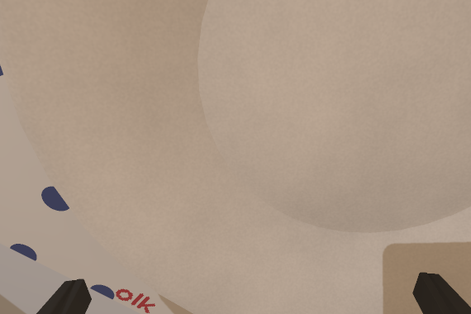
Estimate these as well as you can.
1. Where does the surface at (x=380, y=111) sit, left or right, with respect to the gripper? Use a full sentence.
In this image, the surface at (x=380, y=111) sits on the gripper's right.
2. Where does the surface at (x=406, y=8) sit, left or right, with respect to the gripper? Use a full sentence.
In this image, the surface at (x=406, y=8) sits on the gripper's right.
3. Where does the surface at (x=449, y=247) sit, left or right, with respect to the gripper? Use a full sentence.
In this image, the surface at (x=449, y=247) sits on the gripper's right.
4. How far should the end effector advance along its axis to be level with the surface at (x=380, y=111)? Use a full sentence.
Measured along the approach axis, the fingertips are short of the surface at (x=380, y=111) by 15 mm.
